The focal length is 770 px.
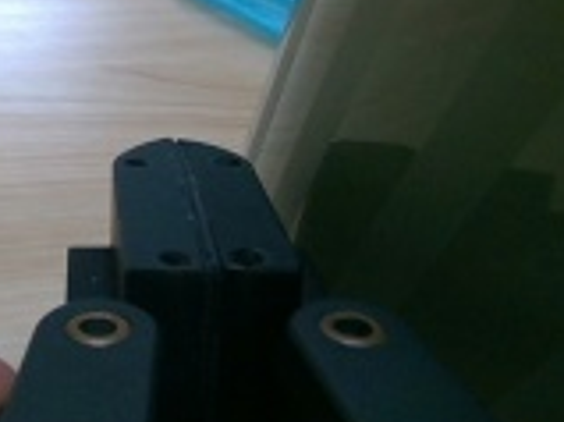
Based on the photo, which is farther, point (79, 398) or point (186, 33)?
point (186, 33)

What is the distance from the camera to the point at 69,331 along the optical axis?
68 mm

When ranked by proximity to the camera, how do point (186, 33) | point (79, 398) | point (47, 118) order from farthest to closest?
point (186, 33) → point (47, 118) → point (79, 398)

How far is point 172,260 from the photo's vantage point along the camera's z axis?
8.4cm

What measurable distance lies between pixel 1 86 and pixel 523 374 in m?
0.189

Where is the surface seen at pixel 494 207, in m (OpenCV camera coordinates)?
(0.021, -0.001, 0.086)

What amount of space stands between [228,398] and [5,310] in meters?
0.117

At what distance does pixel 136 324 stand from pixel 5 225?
0.143 m

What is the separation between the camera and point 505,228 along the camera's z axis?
0.280 ft

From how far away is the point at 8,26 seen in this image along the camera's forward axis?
0.811 ft

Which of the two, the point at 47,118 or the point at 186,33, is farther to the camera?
the point at 186,33

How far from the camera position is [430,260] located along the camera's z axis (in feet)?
0.307

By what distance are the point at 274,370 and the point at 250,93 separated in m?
0.192

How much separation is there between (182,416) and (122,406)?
0.024m

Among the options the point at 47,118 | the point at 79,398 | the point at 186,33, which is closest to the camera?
the point at 79,398

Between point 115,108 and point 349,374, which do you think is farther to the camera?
point 115,108

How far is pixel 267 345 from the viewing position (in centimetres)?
8.4

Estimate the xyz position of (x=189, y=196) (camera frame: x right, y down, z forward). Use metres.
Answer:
(-0.012, -0.002, 0.096)

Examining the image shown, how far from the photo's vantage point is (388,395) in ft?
0.222

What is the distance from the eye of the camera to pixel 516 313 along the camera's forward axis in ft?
0.283

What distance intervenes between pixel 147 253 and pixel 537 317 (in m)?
0.040

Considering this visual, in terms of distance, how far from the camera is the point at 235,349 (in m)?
0.083

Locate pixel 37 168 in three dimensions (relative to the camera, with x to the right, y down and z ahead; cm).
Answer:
(-7.1, -1.2, 21.5)
